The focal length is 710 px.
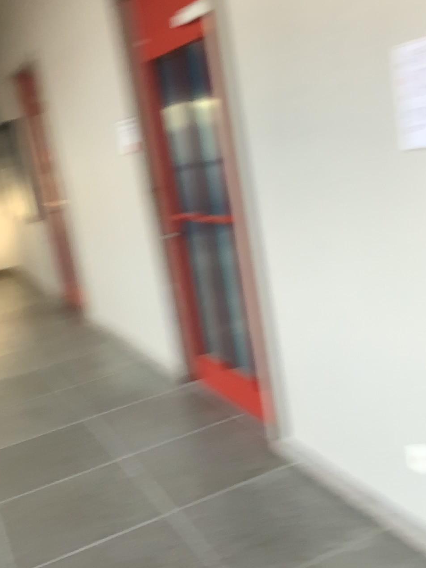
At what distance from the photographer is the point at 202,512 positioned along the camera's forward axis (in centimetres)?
299

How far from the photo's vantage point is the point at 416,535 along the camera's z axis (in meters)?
2.55

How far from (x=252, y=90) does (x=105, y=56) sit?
200 centimetres

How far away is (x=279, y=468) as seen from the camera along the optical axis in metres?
3.27

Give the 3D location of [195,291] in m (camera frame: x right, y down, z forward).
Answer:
(-0.11, 0.04, 4.36)

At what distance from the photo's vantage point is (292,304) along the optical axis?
3.06 metres

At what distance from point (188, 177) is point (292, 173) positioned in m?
1.43

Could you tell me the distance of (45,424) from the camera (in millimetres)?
4255

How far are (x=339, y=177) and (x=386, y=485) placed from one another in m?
1.20

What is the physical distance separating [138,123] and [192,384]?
166 centimetres

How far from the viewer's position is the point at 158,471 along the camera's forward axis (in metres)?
3.42

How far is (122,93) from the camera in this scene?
4.49 metres

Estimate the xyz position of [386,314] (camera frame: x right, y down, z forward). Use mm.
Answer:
(608, 107, 2468)

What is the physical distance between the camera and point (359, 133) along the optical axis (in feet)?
7.75

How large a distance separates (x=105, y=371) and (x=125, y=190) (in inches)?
50.2

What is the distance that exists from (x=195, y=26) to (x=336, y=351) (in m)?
1.78

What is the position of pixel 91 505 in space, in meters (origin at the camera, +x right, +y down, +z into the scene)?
(-0.54, 1.00, 3.20)

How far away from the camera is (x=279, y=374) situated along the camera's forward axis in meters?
3.31
